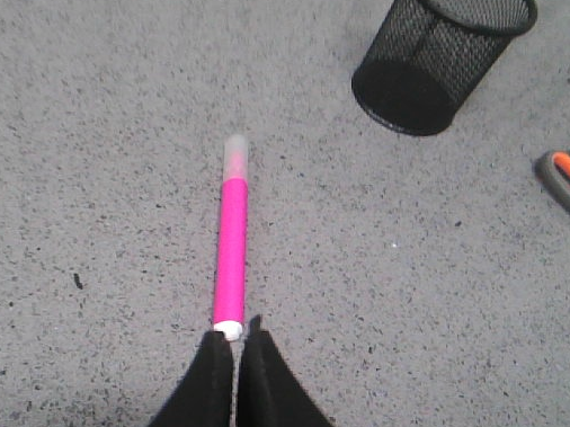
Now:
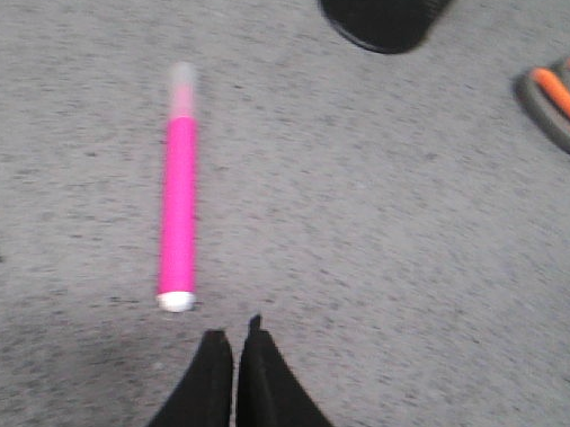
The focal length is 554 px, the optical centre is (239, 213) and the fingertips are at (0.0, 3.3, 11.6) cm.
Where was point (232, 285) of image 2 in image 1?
[277, 323]
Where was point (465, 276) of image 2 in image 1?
[494, 333]
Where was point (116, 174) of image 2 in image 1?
[179, 222]
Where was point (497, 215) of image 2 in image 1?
[523, 280]
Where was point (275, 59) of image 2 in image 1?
[315, 136]
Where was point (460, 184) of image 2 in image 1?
[486, 250]
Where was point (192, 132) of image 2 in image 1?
[243, 191]
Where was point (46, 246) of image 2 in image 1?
[120, 277]
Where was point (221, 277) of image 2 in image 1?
[267, 315]
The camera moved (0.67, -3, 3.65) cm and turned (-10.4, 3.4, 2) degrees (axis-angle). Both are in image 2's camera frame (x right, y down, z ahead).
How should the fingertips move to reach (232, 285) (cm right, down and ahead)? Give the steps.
In image 1: (277, 323)
Lens distortion: small
Corrected for the turn = (277, 323) rotated by (10.4, -3.4, -2) degrees = (246, 220)
Shift in y = 220 - 285 = -65 px
Pixels from centre = 220 - 213 = 7 px
Depth = (focal length * move down - pixels from centre * move ahead) / shift = (554 * (-3) - 7 * 3.65) / (-65) = (-1662 - 25.55) / (-65) = -1687.55 / (-65) = 26.0 cm
Right of the camera = (x - centre x) * depth / focal length = (232 - 239) * 26.0 / 554 = -0.3 cm
Down from the camera = (y - centre y) * depth / focal length = (285 - 213) * 26.0 / 554 = 3.4 cm
Offset = (right, down, depth) - fingertips = (-0.3, 3.4, 26.0) - (0.0, 3.3, 11.6) = (-0.3, 0.1, 14.4) cm
Between the fingers? no
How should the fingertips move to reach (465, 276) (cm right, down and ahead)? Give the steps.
In image 1: (494, 333)
Lens distortion: small
Corrected for the turn = (494, 333) rotated by (10.4, -3.4, -2) degrees = (453, 221)
Shift in y = 221 - 276 = -55 px
Pixels from centre = 221 - 213 = 8 px
Depth = (focal length * move down - pixels from centre * move ahead) / shift = (554 * (-3) - 8 * 3.65) / (-55) = (-1662 - 29.2) / (-55) = -1691.2 / (-55) = 30.7 cm
Right of the camera = (x - centre x) * depth / focal length = (465 - 239) * 30.7 / 554 = 12.5 cm
Down from the camera = (y - centre y) * depth / focal length = (276 - 213) * 30.7 / 554 = 3.5 cm
Offset = (right, down, depth) - fingertips = (12.5, 3.5, 30.7) - (0.0, 3.3, 11.6) = (12.5, 0.2, 19.1) cm
Between the fingers? no
